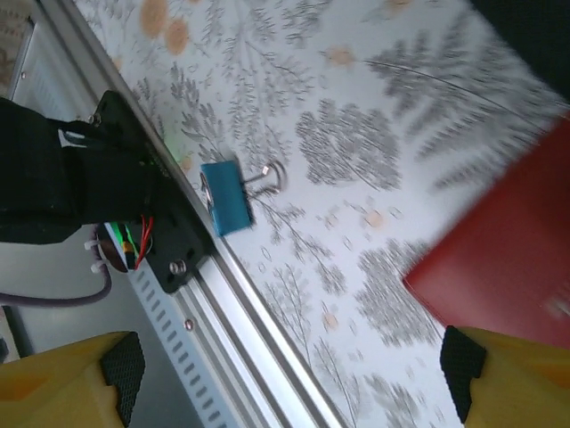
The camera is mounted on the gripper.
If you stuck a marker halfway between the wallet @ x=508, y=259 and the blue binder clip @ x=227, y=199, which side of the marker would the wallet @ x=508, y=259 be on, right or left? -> right
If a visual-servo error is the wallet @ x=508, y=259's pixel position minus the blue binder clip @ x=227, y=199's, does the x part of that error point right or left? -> right
